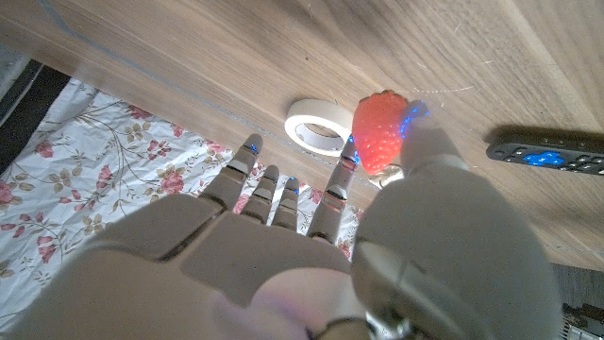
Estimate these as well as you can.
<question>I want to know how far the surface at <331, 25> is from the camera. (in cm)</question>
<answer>Roughly 17.7 centimeters from the viewpoint.</answer>
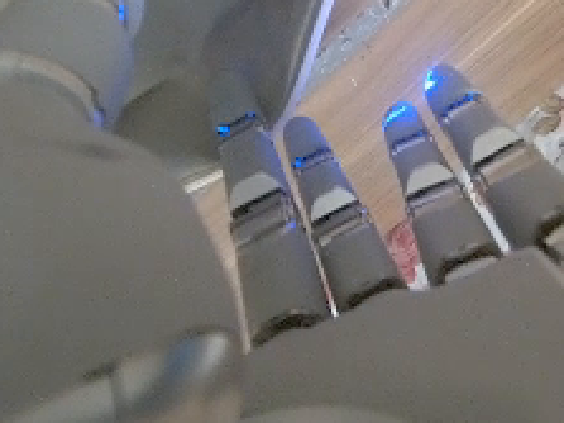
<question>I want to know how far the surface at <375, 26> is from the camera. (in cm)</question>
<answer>Roughly 24.7 centimeters from the viewpoint.</answer>
